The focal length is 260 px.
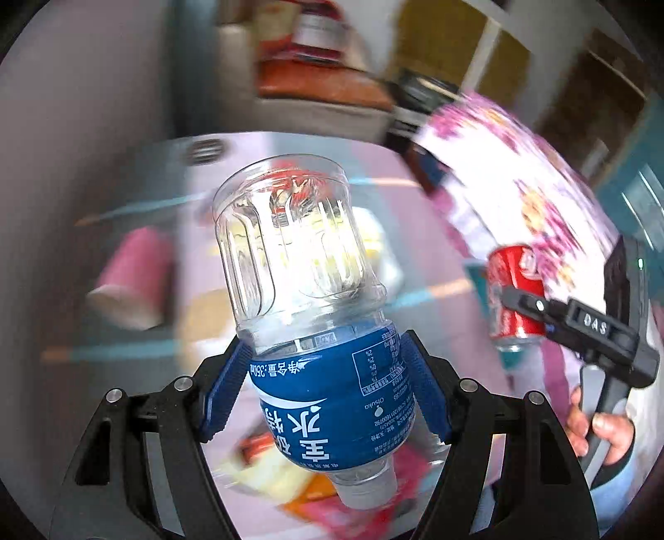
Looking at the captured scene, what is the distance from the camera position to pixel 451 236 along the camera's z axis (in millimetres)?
723

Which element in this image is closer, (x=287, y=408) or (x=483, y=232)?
(x=287, y=408)

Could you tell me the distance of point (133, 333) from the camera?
20.4 centimetres

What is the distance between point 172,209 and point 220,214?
247mm

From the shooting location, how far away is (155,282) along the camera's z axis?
0.217m

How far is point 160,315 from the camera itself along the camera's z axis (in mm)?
222

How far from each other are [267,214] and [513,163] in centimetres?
74.6

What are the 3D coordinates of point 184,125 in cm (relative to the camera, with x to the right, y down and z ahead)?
(-59.3, -61.3, 83.3)

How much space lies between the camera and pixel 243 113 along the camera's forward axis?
898mm

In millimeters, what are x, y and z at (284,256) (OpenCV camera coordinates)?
(-16, -6, 100)

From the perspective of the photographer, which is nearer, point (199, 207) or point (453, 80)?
point (199, 207)

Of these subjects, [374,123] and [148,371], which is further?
[374,123]

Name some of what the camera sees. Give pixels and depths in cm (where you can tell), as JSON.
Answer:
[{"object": "can", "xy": [511, 268], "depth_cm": 19.3}, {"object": "clear plastic bottle", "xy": [307, 299]}, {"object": "pink paper cup", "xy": [133, 278], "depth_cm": 18.9}]

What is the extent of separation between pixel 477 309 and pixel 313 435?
320 mm

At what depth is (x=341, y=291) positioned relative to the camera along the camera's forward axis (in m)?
0.101

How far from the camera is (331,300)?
9.8cm

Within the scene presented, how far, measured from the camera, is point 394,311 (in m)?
0.284

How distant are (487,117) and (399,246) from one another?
748 mm
